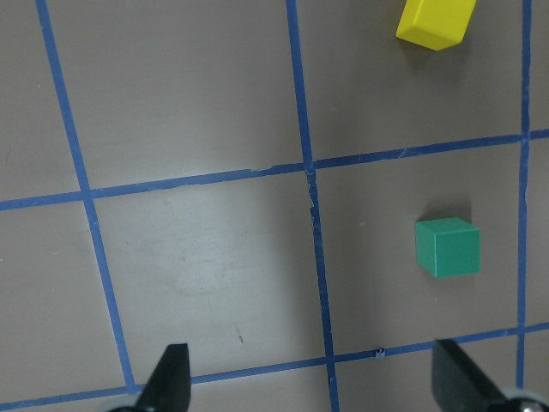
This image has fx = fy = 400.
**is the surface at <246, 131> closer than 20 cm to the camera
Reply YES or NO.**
NO

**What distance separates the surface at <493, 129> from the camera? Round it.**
About 43 cm

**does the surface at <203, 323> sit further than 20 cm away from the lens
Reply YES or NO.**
YES

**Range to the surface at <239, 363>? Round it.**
About 48 cm

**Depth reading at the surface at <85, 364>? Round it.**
About 47 cm

